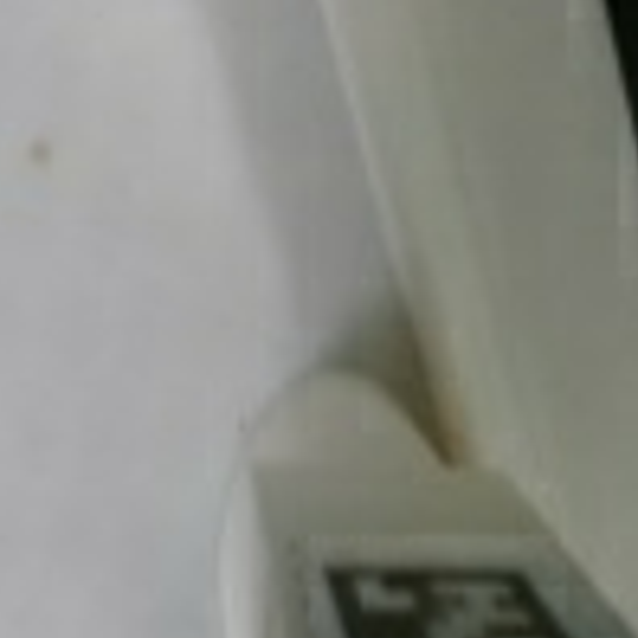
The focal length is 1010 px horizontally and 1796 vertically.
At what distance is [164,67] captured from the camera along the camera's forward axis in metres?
0.136

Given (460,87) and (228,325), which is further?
(228,325)

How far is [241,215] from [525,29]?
4.2 centimetres

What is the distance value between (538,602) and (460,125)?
0.125 ft

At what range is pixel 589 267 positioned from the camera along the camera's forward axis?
12.1cm

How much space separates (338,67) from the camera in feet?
0.454

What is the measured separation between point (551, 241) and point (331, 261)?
33 mm

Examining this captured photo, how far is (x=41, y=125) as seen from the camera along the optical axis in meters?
0.134

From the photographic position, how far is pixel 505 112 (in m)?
0.118

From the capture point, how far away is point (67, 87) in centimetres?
13.4

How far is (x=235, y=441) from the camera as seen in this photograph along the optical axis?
142 mm

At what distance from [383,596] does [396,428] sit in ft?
0.157

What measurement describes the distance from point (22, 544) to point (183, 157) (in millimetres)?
37

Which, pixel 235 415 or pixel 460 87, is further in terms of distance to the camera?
pixel 235 415

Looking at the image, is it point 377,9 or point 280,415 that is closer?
point 377,9

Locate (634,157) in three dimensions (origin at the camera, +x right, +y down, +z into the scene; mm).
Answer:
(38, -11, 120)

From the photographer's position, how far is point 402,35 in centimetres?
11.6

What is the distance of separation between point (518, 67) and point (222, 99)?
0.041m

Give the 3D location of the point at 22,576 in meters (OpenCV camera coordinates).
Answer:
(-0.040, 0.020, 0.139)

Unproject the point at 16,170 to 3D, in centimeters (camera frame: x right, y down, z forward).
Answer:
(-3.9, -1.1, 13.4)

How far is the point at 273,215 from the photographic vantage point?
0.140 meters
